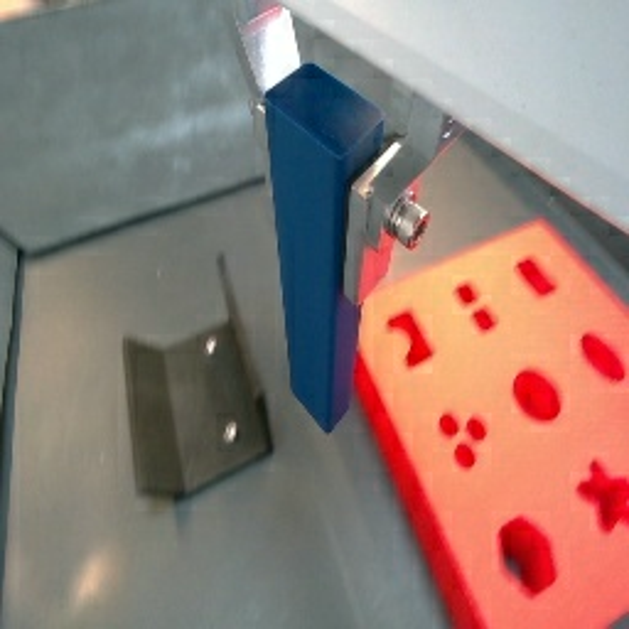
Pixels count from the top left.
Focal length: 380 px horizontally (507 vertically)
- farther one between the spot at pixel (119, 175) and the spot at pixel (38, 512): the spot at pixel (119, 175)
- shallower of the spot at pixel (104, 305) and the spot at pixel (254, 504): the spot at pixel (254, 504)
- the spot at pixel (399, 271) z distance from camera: 43.3 cm
